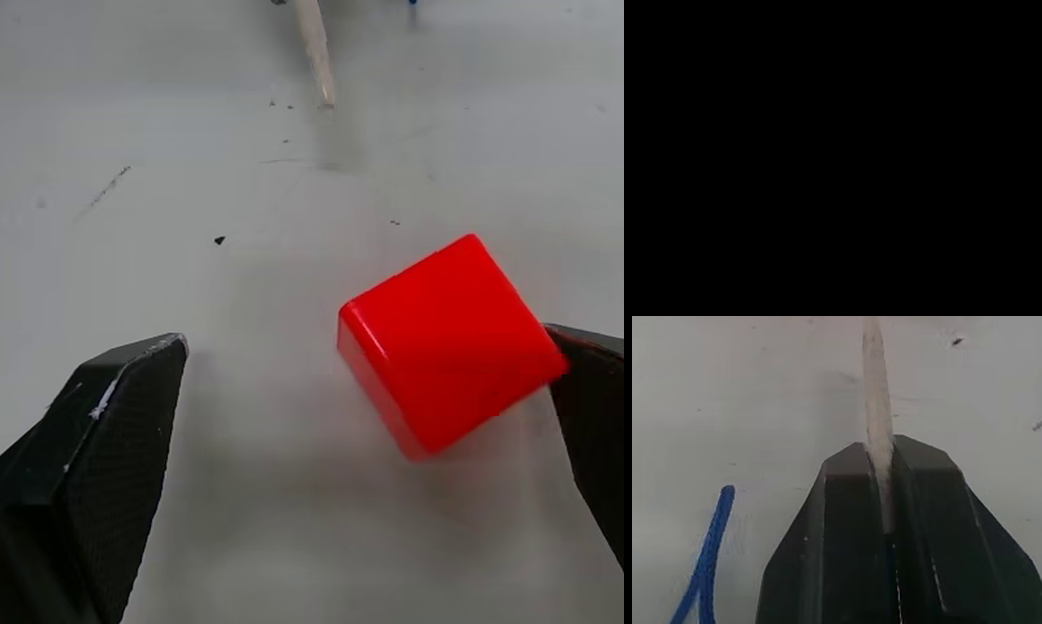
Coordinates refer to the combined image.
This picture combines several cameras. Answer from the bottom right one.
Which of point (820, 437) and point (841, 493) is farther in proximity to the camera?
point (820, 437)

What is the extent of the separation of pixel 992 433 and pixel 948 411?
0.01 m

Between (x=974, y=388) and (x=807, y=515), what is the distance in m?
0.08

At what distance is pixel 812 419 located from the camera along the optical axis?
0.13 m

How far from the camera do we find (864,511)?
0.07 metres

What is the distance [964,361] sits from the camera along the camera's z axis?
137 mm

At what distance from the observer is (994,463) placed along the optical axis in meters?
0.13

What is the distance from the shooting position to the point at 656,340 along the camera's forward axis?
132mm

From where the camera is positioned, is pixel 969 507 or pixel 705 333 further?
pixel 705 333

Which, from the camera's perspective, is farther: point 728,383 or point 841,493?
point 728,383

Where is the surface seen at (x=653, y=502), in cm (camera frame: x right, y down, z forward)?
(-4.2, 0.7, 11.8)

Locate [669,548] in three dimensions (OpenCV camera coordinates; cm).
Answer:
(-3.7, 1.7, 11.5)

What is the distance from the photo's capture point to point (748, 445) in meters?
0.12

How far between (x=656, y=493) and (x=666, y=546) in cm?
1.2

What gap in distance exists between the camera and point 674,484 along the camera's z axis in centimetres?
11.9

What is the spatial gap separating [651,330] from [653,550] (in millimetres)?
59

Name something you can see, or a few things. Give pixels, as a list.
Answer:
- lace (876, 379)

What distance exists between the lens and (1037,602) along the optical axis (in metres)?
0.06
